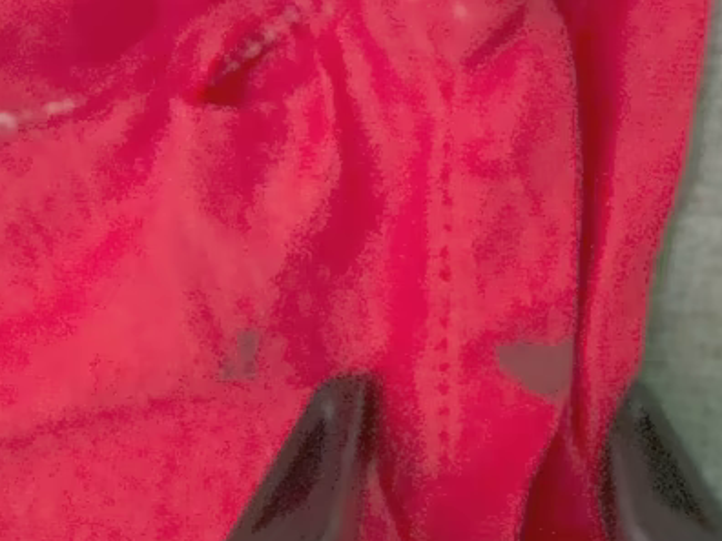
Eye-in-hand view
Query: how far is it the spot at (584,399) to the spot at (496,139)
(Unit: mm) Roughly is fine.
Result: Somewhere around 28 millimeters.
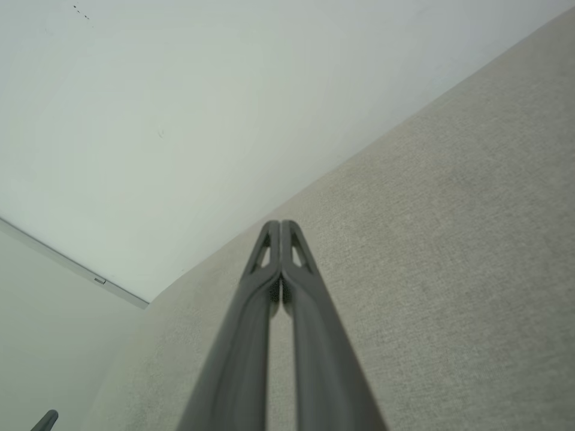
Query: how far is it the spot at (144,296) to the spot at (285,183)
(Unit: mm) Roughly is fine.
Result: Somewhere around 733 millimeters.
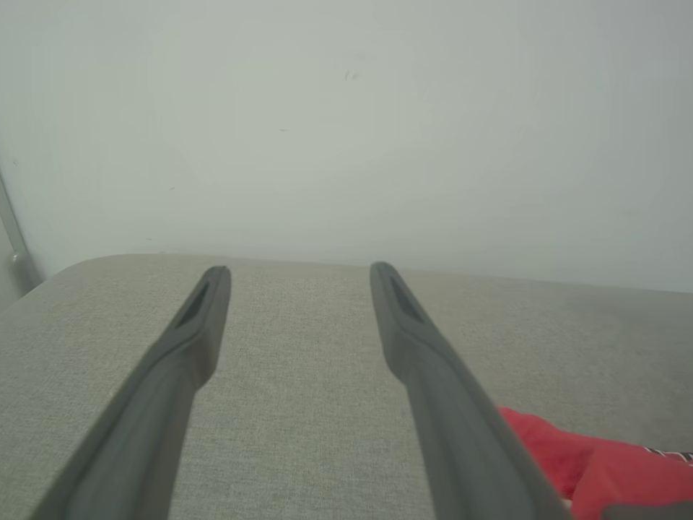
Query: how far is it the spot at (414,247) to the spot at (645,283)
(Unit: mm) Roughly is fine.
Result: Somewhere around 487 millimeters.
